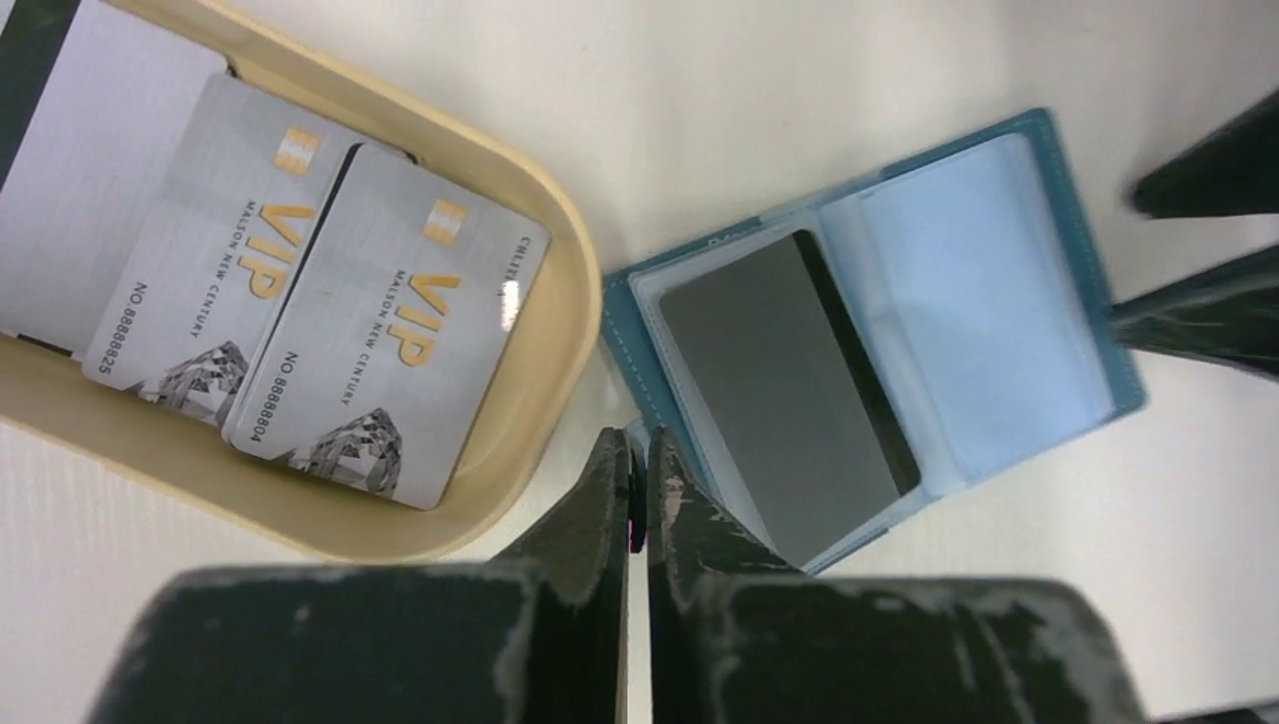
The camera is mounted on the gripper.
<question>How wide is the dark grey card, for grasping purposes?
(a) 2.0 inches (b) 4.2 inches (c) 9.0 inches</question>
<answer>a</answer>
<question>the depth at the tan tray?
(a) 9.2 inches (b) 6.0 inches (c) 21.8 inches (d) 14.2 inches</question>
<answer>b</answer>
<question>What does the dark grey card measure lengthwise?
(a) 6.0 inches (b) 3.4 inches (c) 10.5 inches</question>
<answer>b</answer>
<question>At what distance from the camera does the dark grey card appear?
(a) 7.4 inches (b) 16.2 inches</question>
<answer>a</answer>
<question>how far is the dark grey card at (757, 317) from the tan tray at (166, 451) in real life
(a) 6.0 inches (b) 2.8 inches (c) 1.3 inches</question>
<answer>a</answer>
